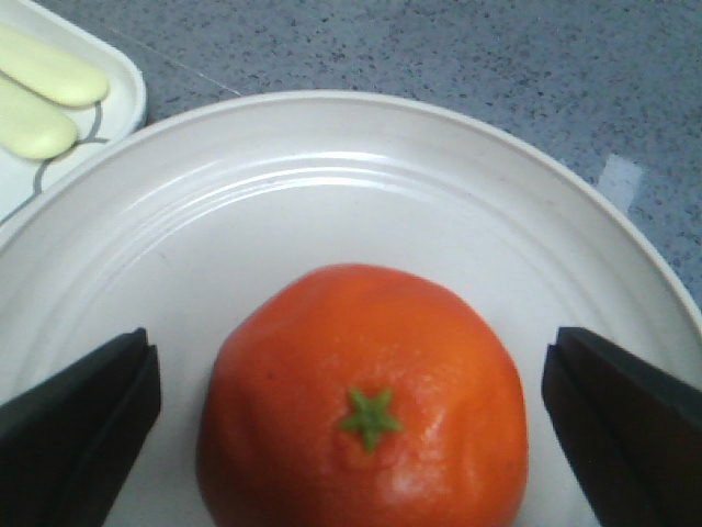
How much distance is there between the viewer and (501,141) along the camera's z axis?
17.2 centimetres

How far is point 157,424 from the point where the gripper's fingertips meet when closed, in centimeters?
5.5

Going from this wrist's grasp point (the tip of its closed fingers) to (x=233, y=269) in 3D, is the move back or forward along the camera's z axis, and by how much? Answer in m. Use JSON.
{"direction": "forward", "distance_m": 0.045}

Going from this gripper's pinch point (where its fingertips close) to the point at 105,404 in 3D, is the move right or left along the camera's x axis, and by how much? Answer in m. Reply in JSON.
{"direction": "left", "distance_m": 0.043}

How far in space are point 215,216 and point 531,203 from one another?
101 mm

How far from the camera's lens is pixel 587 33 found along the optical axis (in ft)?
0.817

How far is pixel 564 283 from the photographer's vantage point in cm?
17.2

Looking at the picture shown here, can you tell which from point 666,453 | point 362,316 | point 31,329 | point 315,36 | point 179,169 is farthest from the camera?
point 315,36

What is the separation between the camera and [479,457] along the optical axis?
0.096 m

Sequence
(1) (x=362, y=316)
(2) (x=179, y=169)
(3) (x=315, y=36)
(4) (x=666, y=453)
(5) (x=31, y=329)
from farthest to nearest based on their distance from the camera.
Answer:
(3) (x=315, y=36) > (2) (x=179, y=169) > (5) (x=31, y=329) > (1) (x=362, y=316) > (4) (x=666, y=453)

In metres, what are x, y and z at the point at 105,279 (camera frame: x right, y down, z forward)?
(-0.070, 0.011, 0.154)

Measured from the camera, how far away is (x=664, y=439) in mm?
79

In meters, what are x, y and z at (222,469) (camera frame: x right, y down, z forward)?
(-0.026, 0.045, 0.107)

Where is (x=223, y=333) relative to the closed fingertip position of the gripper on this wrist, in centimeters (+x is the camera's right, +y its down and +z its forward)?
(-3.6, -0.7, 3.6)

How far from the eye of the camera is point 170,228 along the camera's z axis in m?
0.164

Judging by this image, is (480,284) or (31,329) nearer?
(31,329)

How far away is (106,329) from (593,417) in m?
0.120

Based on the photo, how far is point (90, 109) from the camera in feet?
0.587

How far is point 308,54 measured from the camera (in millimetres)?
219

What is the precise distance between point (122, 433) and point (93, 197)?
7.7 cm

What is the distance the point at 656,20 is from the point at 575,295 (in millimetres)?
170

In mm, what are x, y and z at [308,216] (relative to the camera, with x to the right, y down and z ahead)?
(-14, -8, 171)

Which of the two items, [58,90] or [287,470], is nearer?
[287,470]

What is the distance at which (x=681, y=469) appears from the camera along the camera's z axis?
0.247ft

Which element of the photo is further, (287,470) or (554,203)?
(554,203)

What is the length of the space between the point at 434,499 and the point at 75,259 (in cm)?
11.6

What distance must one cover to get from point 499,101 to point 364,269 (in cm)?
12.7
